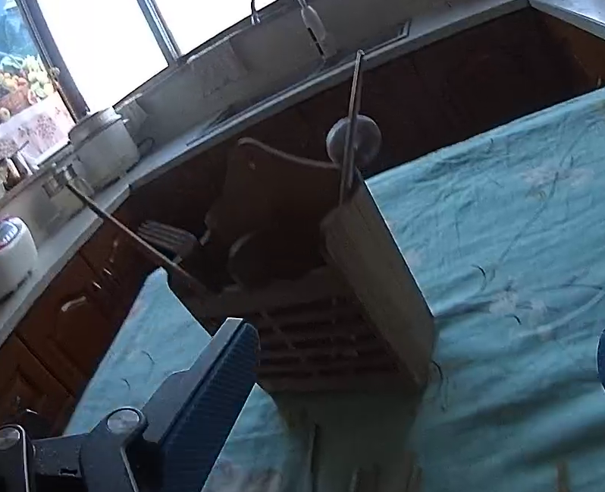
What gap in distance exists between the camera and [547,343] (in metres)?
0.267

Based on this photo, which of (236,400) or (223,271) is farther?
(223,271)

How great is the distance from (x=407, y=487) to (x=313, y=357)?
0.110 metres

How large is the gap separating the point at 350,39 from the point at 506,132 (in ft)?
4.239

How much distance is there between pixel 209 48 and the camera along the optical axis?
1.822m

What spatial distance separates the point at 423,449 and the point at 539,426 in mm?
73

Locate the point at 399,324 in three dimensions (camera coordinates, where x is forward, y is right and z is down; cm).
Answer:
(29.4, 6.1, 5.1)

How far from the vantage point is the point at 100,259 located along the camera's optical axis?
1.409m

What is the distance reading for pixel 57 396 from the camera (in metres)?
1.104

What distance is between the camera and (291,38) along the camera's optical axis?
1.706 m

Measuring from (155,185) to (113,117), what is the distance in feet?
1.875

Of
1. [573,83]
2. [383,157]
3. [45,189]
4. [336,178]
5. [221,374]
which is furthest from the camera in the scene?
[45,189]

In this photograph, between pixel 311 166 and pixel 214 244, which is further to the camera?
pixel 214 244

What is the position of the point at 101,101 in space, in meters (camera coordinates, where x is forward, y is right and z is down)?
(2.300, -1.136, -0.726)

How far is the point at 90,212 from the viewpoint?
161.7 cm

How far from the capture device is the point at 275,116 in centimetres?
134.3

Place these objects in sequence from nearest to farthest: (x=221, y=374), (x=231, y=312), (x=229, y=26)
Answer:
(x=221, y=374)
(x=231, y=312)
(x=229, y=26)

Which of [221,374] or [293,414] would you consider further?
[293,414]

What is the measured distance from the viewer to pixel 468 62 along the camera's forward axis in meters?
1.120

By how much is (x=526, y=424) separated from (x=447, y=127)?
1135mm

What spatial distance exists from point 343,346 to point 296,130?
113.1cm

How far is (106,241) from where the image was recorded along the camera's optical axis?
1.452m

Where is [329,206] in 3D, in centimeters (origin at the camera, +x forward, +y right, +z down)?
(29.8, 1.7, -2.5)
